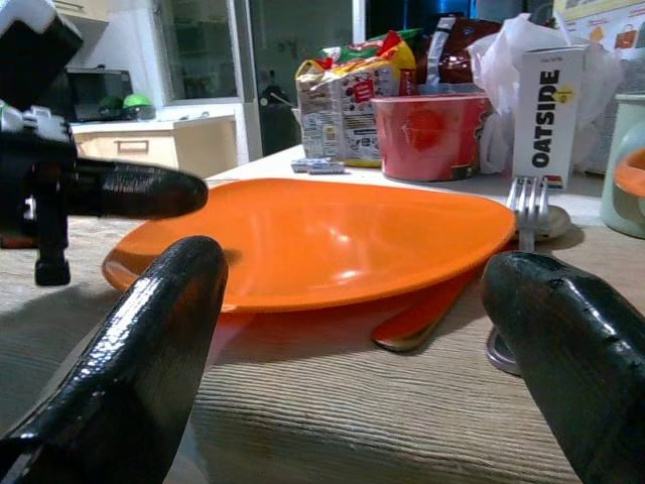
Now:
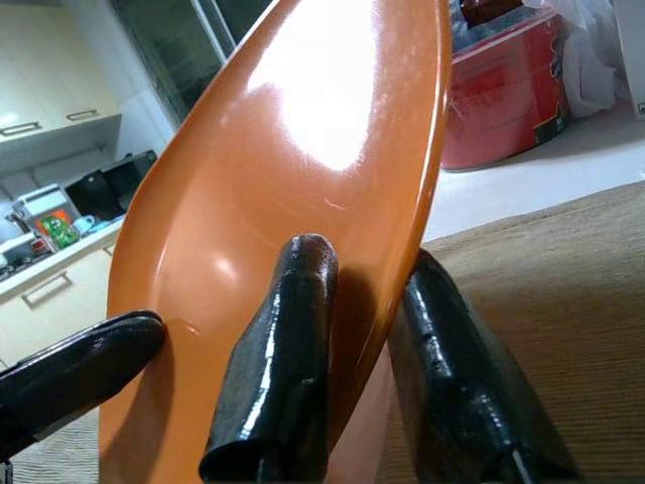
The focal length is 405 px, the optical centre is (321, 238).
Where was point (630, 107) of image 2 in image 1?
[510, 176]
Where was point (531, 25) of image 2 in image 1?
[470, 97]
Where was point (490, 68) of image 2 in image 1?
[437, 114]
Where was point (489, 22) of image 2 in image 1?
[453, 84]
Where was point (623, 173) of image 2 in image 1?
hidden
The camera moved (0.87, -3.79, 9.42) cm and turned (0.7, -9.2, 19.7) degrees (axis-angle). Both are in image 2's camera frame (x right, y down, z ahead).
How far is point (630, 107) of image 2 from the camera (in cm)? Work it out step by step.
Match in image 1: (510, 176)
Lens distortion: small
Without the rotation = (510, 176) rotated by (-0.7, 9.2, -19.7) degrees = (559, 99)
Shift in x = 559 - 630 = -71 px
Pixels from centre = 559 - 321 = 238 px
Depth = (focal length · move right - pixels from centre · move ahead) / shift = (405 · 0.87 - 238 · 9.42) / (-71) = (352.35 - 2241.96) / (-71) = -1889.61 / (-71) = 26.6 cm
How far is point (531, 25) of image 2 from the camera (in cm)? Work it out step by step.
Match in image 1: (470, 97)
Lens distortion: small
Without the rotation = (470, 97) rotated by (-0.7, 9.2, -19.7) degrees = (486, 38)
Shift in x = 486 - 531 = -45 px
Pixels from centre = 486 - 321 = 165 px
Depth = (focal length · move right - pixels from centre · move ahead) / shift = (405 · 0.87 - 165 · 9.42) / (-45) = (352.35 - 1554.3) / (-45) = -1201.95 / (-45) = 26.7 cm
